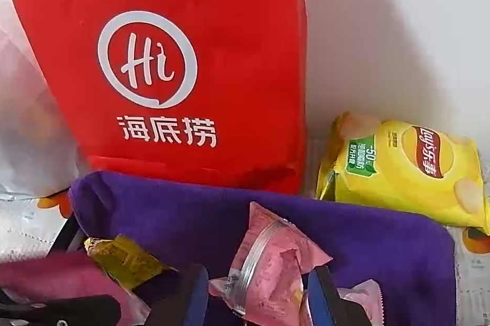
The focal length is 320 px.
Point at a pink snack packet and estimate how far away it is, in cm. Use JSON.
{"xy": [261, 288], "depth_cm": 21.1}
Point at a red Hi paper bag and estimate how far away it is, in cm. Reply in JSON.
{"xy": [163, 17], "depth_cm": 18.2}
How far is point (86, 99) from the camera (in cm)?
24.9
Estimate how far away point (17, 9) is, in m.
0.175
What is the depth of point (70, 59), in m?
0.215
